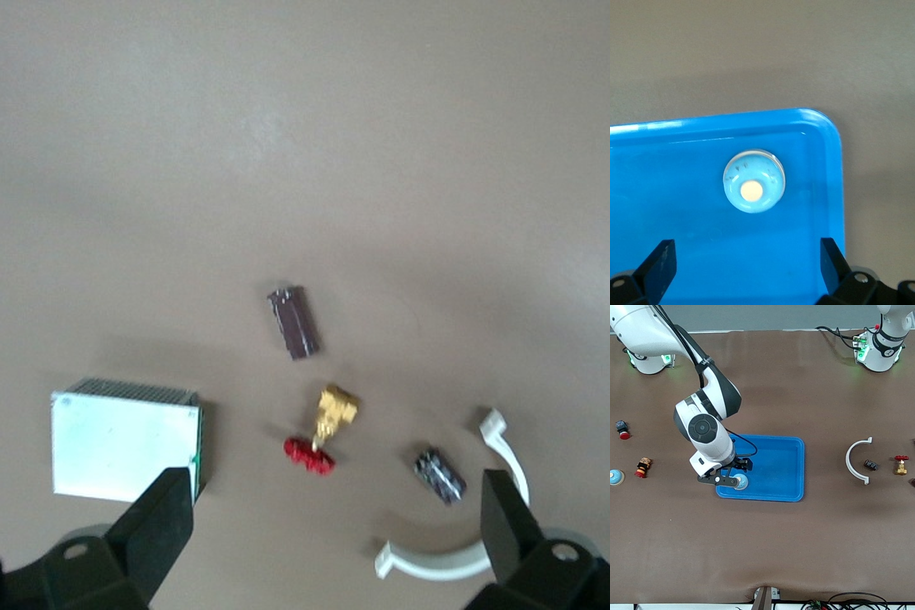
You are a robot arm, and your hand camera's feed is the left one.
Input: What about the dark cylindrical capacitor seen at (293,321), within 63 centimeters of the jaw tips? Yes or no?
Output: yes
